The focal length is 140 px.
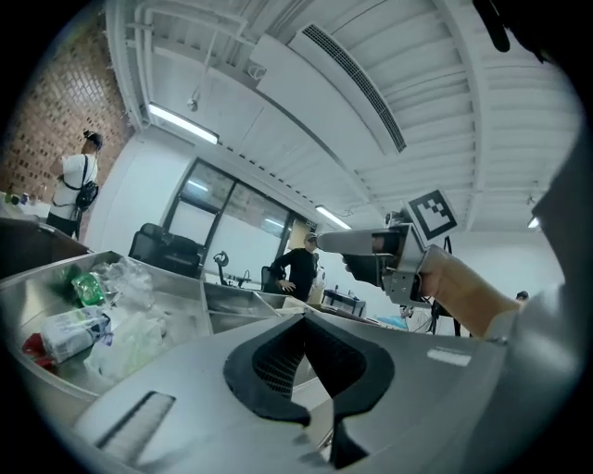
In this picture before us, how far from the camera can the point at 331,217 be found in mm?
2934

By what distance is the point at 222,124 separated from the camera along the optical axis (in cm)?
168.4

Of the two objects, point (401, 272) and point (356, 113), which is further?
point (356, 113)

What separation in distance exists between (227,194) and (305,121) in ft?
7.24

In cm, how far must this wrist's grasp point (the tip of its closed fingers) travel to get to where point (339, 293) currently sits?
395.2

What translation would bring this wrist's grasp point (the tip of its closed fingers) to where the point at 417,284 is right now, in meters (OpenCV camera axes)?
(0.159, 0.013, 0.047)

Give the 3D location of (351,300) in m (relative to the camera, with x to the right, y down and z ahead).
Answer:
(1.185, 1.413, 2.870)

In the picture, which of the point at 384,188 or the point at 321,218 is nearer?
the point at 384,188

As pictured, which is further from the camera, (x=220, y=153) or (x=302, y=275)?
(x=220, y=153)

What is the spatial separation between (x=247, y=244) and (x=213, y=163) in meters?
1.88

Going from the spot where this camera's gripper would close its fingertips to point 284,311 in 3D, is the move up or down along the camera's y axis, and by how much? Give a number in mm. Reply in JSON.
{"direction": "down", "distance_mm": 175}

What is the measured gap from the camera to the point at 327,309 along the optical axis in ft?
2.50

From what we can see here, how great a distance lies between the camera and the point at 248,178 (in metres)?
2.78

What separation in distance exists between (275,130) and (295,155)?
0.50m

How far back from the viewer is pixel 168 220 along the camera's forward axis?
2.04 m

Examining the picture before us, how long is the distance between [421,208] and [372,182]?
7.968 ft

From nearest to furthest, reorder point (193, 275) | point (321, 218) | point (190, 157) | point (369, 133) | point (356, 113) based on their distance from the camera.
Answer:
point (356, 113)
point (369, 133)
point (193, 275)
point (190, 157)
point (321, 218)

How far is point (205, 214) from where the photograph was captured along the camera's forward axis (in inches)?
97.24

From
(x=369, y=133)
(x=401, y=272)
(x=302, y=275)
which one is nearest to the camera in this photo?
(x=401, y=272)

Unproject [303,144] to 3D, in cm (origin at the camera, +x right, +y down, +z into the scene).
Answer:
(7.0, -134.8, 181.8)

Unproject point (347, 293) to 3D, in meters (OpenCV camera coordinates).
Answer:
(1.315, 1.488, 3.482)

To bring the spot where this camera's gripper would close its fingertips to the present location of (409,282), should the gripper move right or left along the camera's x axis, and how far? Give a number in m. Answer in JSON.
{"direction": "right", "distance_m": 0.137}

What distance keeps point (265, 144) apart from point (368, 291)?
3768mm

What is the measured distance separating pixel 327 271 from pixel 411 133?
3715 mm

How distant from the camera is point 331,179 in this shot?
94.58 inches

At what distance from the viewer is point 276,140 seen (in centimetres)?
185.3

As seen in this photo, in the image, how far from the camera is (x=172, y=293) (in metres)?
0.34
